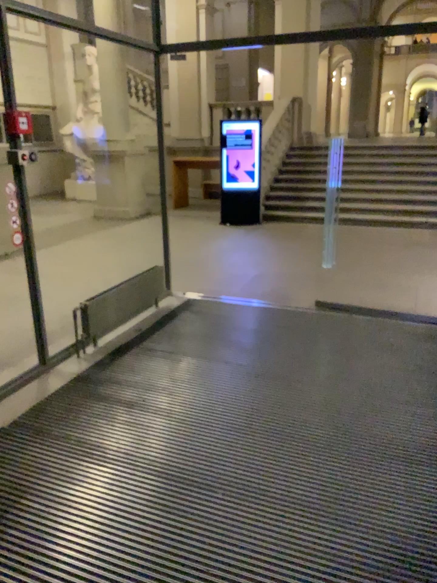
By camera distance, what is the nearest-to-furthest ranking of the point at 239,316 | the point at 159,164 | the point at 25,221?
1. the point at 25,221
2. the point at 239,316
3. the point at 159,164

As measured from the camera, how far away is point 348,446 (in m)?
2.57

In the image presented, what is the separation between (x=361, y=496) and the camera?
7.25ft

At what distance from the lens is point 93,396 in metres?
3.09

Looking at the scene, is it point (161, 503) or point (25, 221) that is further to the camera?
point (25, 221)

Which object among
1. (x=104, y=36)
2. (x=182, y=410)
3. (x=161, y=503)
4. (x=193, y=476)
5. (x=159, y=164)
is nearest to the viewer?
(x=161, y=503)

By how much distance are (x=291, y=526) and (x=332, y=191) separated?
307 cm

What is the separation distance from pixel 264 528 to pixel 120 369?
5.66ft

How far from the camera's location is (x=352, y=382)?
127 inches

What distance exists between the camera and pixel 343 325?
416 cm

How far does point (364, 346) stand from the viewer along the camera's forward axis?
376 cm

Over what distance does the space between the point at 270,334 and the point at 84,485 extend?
2.07m

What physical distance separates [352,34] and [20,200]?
2796mm

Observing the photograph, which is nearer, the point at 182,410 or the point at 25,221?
the point at 182,410

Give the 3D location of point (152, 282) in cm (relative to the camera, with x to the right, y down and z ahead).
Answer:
(-62, -3, 465)

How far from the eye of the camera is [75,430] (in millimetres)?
2723

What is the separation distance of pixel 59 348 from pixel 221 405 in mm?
1521

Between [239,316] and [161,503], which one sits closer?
[161,503]

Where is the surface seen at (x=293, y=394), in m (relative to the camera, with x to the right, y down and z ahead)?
(0.48, 0.69, 3.09)

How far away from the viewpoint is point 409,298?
469cm

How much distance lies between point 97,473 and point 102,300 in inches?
69.8

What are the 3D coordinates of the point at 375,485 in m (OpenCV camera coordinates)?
(0.74, 0.93, 2.28)

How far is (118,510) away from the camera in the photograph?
2.14 meters
